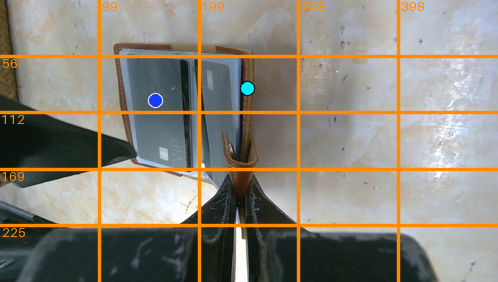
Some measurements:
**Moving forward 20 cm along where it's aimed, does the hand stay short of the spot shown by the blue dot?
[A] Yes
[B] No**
[B] No

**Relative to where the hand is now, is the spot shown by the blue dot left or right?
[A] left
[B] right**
[A] left

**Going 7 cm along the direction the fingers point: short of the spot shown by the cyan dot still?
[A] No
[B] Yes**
[A] No

